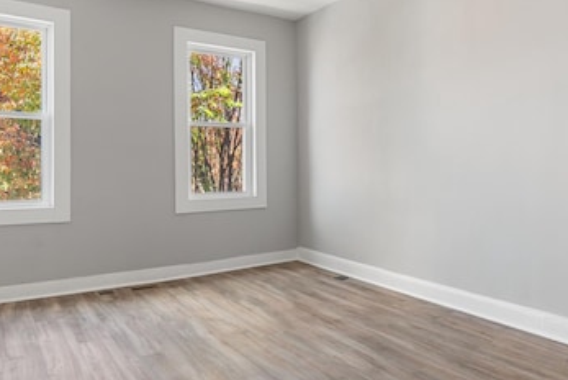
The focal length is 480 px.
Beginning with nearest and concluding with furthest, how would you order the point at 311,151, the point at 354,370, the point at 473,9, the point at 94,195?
the point at 354,370, the point at 473,9, the point at 94,195, the point at 311,151

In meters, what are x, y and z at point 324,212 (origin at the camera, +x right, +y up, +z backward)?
(0.46, -0.23, -5.30)

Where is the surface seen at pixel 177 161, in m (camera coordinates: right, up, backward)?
(-1.06, 0.30, -4.94)

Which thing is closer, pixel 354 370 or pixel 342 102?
pixel 354 370

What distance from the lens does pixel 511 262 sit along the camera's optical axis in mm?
3338

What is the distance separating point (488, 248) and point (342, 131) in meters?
2.00

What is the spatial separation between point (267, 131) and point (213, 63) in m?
0.96

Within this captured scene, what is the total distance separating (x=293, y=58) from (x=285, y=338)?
137 inches

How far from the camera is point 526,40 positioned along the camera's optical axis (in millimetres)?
3144

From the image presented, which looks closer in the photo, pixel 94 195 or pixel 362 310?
pixel 362 310

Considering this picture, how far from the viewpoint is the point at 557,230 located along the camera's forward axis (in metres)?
3.04

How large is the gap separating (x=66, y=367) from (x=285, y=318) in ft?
4.82

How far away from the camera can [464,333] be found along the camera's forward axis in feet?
10.7

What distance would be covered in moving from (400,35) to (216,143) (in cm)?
227

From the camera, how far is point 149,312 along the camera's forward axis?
12.7 feet

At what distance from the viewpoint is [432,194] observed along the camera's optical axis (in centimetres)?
394

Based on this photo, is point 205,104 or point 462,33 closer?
point 462,33

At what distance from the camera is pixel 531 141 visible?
10.4 feet

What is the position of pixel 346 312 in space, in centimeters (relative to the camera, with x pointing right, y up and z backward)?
(49, -93, -377)

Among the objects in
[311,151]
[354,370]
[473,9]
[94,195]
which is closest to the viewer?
[354,370]

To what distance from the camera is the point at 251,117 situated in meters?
5.45

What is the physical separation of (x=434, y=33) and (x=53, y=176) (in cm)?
350

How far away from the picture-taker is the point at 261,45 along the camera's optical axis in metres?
5.39
